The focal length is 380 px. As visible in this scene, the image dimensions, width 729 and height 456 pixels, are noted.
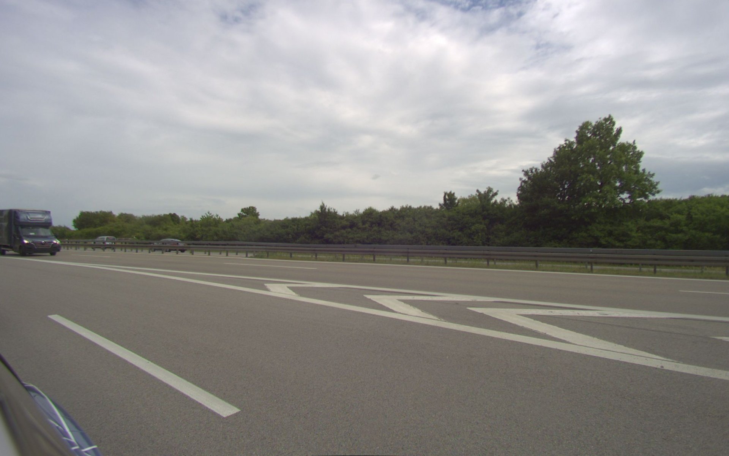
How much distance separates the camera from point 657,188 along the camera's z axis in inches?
1238

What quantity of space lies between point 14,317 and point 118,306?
1584 millimetres

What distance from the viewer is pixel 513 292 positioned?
29.9 feet

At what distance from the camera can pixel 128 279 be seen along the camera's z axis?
12.5 metres

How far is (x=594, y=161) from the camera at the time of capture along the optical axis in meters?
32.1

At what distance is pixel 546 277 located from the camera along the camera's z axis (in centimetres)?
1244

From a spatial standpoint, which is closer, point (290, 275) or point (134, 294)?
point (134, 294)

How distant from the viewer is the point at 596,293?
29.2 feet

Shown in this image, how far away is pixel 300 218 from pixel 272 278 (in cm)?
4135

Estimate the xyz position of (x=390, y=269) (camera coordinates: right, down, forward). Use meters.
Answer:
(1.35, 1.77, 16.04)

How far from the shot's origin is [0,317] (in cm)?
681

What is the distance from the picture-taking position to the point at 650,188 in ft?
104

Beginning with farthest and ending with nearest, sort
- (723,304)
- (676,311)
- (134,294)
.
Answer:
(134,294), (723,304), (676,311)

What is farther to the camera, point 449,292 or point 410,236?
point 410,236

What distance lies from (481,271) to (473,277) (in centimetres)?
244

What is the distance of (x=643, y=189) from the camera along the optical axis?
110 feet

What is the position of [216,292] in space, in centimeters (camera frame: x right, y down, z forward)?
(-358, 161, 953)

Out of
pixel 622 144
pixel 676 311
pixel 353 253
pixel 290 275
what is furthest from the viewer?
pixel 622 144

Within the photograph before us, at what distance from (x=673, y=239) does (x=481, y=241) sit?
563 inches

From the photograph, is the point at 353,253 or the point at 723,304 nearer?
the point at 723,304

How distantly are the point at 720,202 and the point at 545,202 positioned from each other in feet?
38.3

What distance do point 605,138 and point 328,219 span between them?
29654 millimetres

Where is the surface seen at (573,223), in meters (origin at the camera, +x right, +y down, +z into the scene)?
(19.41, -0.27, 34.25)
